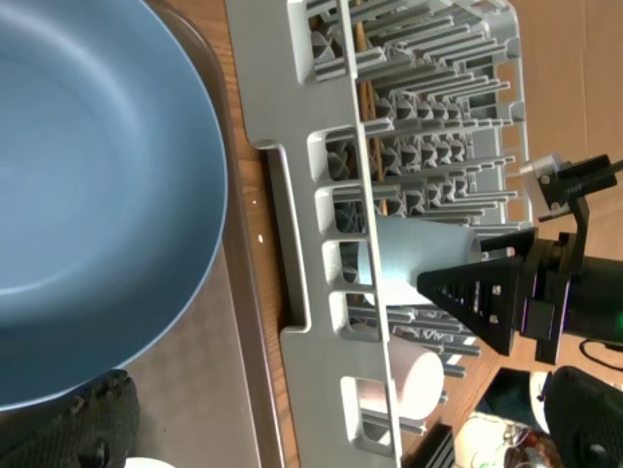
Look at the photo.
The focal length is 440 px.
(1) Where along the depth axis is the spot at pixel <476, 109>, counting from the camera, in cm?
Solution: 64.7 cm
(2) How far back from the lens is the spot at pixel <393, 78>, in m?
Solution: 0.484 m
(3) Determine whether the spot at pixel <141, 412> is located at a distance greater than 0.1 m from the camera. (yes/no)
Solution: yes
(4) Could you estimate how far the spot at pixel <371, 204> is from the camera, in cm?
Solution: 30.1 cm
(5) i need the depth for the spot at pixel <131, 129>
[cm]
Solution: 26.0 cm
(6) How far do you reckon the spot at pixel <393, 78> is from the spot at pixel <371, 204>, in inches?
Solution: 9.6 in
